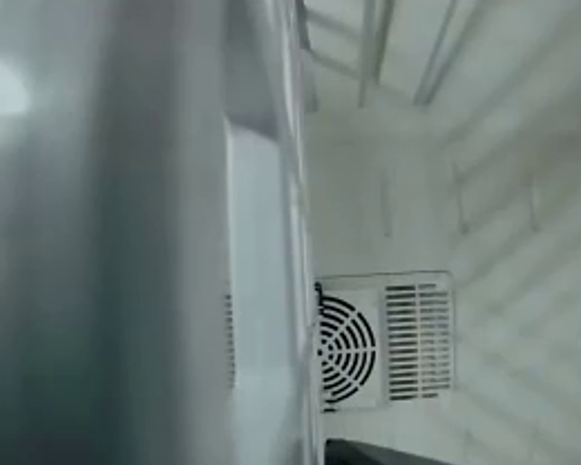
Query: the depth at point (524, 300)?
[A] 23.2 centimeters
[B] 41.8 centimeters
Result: [A]
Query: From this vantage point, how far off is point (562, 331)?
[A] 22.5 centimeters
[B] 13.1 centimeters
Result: [A]
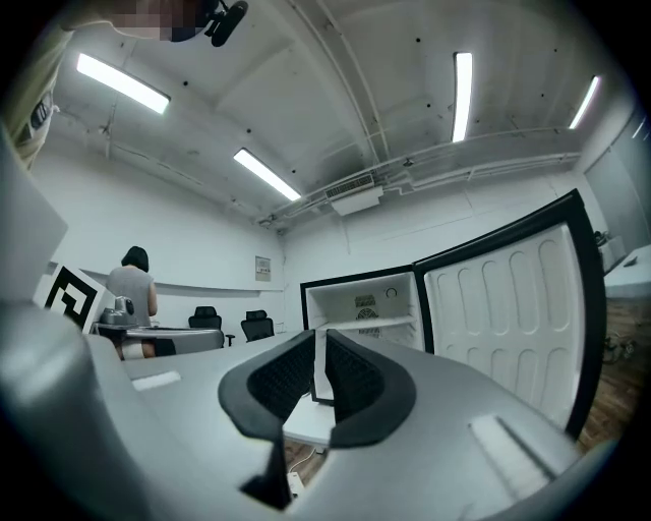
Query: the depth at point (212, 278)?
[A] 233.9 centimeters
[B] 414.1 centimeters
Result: [A]
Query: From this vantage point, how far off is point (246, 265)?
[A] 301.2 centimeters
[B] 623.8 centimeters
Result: [A]
